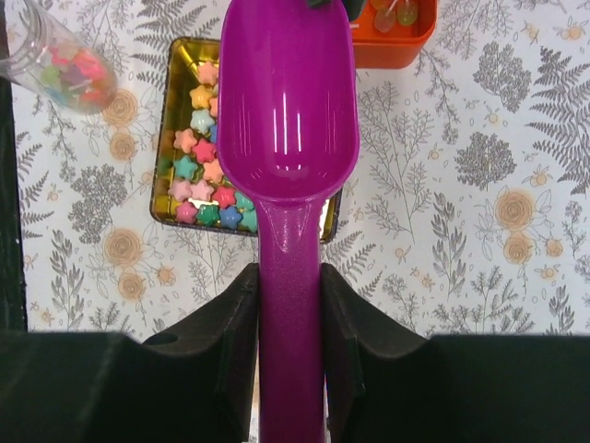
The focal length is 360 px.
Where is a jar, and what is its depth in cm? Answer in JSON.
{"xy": [46, 60], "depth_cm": 28.7}
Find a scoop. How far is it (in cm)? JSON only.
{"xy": [288, 131], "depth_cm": 16.0}
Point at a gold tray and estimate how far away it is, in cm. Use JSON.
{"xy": [189, 53], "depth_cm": 34.1}
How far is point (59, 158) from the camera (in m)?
0.380
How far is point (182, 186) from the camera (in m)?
0.355
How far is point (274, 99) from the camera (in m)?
0.164
